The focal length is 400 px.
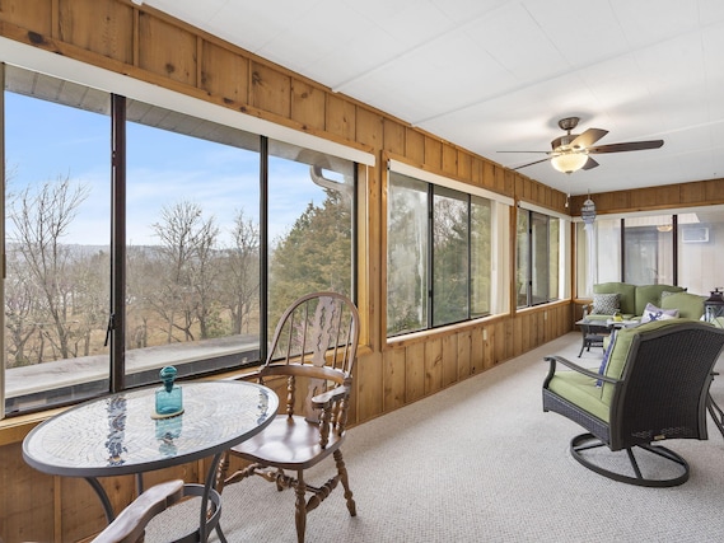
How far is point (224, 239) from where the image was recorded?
2.58 meters

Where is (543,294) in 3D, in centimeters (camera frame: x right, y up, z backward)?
(312, -39, -683)

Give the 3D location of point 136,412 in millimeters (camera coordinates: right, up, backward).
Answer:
(-888, -558, -1625)

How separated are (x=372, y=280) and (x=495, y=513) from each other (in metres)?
1.90

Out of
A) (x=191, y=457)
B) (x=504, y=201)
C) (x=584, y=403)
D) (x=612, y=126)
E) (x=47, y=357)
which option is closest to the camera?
(x=191, y=457)

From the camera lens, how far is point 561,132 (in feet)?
12.8

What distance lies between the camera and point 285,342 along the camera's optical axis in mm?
2964

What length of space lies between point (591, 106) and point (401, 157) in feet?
5.30

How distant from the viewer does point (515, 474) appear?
2426 millimetres

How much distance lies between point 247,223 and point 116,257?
0.80 meters

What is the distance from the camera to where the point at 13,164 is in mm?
1845

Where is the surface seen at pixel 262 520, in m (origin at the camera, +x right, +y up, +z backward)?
(-0.49, -1.25, -2.04)

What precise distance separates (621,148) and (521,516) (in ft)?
9.65

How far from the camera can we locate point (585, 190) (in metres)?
7.00

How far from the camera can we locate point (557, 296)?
7.35 metres

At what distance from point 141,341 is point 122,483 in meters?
0.70

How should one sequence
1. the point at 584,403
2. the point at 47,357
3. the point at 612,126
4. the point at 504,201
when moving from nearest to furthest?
1. the point at 47,357
2. the point at 584,403
3. the point at 612,126
4. the point at 504,201

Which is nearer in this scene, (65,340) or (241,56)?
(65,340)

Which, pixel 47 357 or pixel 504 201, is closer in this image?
pixel 47 357

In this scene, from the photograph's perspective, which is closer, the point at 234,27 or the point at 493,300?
the point at 234,27

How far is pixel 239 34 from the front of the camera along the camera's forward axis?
2358 mm

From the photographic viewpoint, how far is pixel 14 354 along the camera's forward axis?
1.86 meters

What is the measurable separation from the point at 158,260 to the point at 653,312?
19.0 feet
